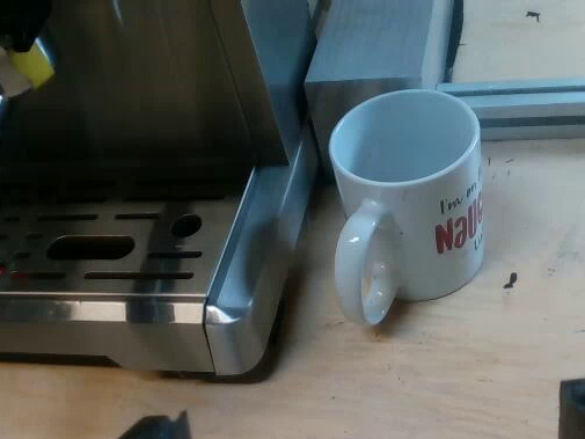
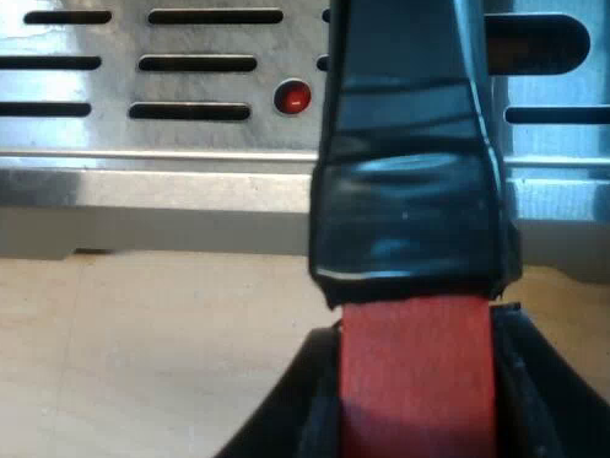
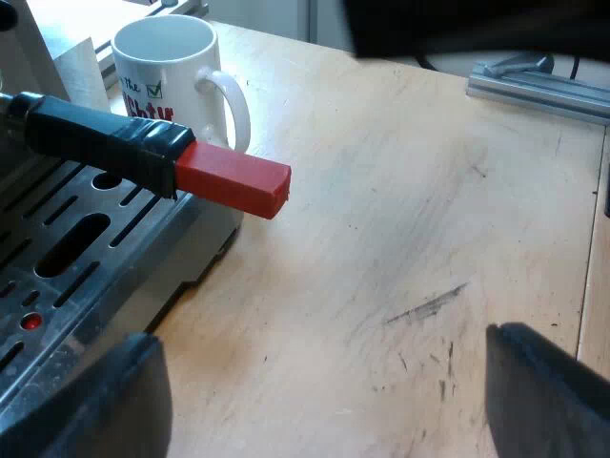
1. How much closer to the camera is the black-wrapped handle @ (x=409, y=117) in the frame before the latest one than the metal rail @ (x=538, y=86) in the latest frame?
17.7 inches
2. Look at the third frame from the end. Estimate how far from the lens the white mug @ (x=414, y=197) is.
roughly 14.3 inches
